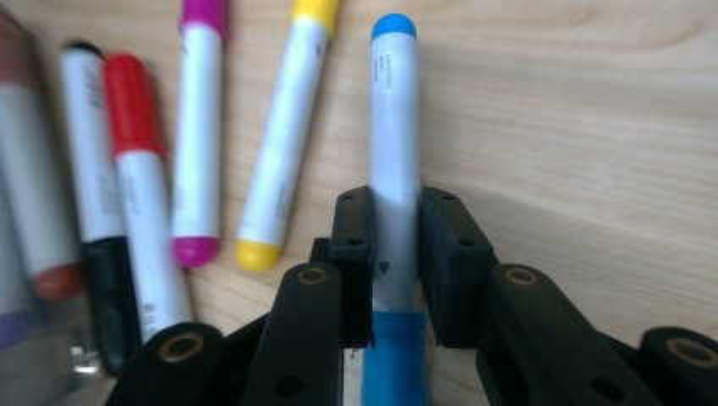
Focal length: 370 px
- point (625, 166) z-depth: 11.8 cm
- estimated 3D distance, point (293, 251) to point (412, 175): 5.6 cm
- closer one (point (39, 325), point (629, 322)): Point (629, 322)
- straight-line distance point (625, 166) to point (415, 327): 8.8 cm
